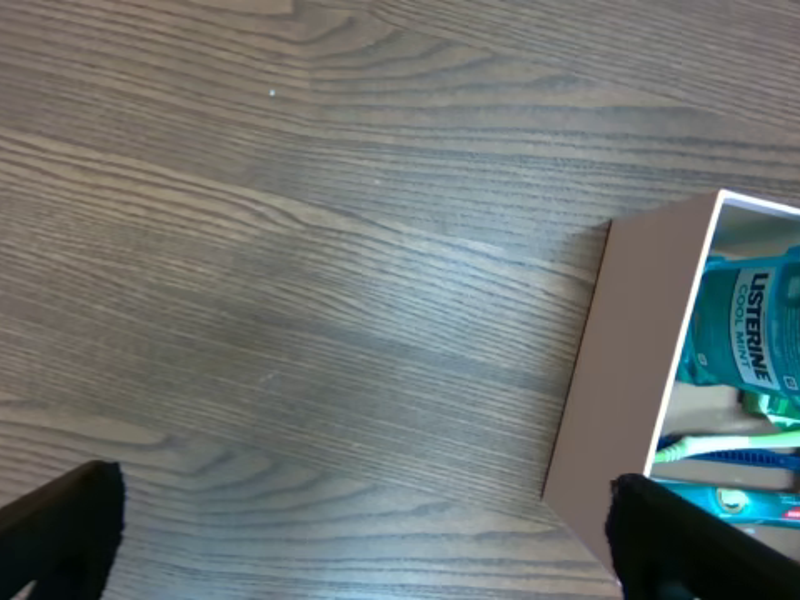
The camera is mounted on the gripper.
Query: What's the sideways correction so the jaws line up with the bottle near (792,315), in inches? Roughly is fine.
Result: 7 in right
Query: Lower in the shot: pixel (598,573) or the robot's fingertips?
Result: pixel (598,573)
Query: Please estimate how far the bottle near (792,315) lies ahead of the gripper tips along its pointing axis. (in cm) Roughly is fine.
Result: 13 cm
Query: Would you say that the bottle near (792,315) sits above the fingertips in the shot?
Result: yes
